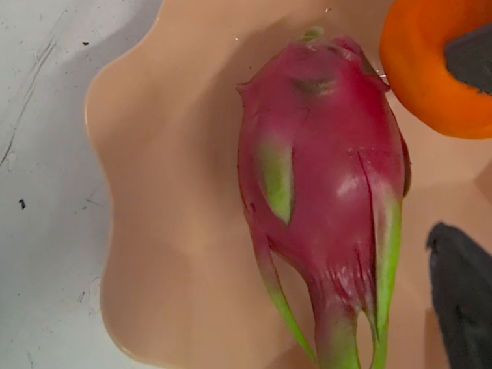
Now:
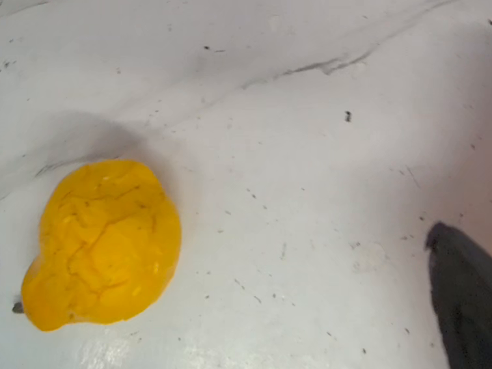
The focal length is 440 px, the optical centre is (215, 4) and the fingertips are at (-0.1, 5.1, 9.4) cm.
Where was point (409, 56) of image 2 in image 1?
[42, 117]
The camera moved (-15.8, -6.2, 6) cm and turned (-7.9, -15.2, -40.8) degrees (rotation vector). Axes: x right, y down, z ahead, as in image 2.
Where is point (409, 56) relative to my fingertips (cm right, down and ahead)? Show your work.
Same point in image 1: (42, 117)
Lens distortion: small
Corrected for the turn = (42, 117) rotated by (7.9, 15.2, 40.8) degrees = (150, -37)
Shift in x = 150 - 409 = -259 px
Pixels from centre = 150 - 215 = -65 px
Depth = (focal length · move right - pixels from centre · move ahead) / shift = (440 · (-15.8) - (-65) · 6) / (-259) = (-6952 - (-390)) / (-259) = -6562 / (-259) = 25.3 cm
Right of the camera ≈ 11.2 cm
Down from the camera ≈ 2.8 cm
From the fingertips = (right, down, depth) - fingertips = (11.2, 2.8, 25.3) - (-0.1, 5.1, 9.4) = (11.3, -2.3, 15.9) cm
Between the fingers? no
